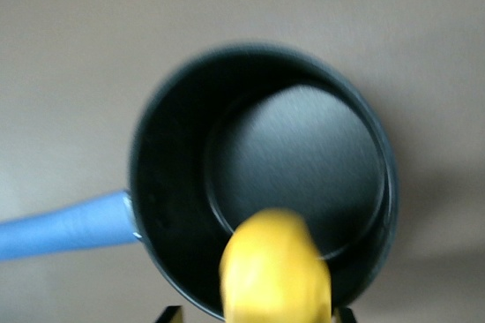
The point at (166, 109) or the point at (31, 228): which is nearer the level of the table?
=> the point at (31, 228)
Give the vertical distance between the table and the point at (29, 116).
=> approx. 0.0 centimetres
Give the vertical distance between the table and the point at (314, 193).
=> approx. 1.9 centimetres
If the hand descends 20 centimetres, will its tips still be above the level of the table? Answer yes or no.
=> no
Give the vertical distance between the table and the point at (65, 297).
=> approx. 0.0 centimetres
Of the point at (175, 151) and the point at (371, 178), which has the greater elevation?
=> the point at (175, 151)
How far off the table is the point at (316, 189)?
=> approx. 1.9 centimetres
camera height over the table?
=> approx. 26.4 centimetres
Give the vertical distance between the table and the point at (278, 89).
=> approx. 1.9 centimetres
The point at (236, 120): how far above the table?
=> approx. 2.0 centimetres
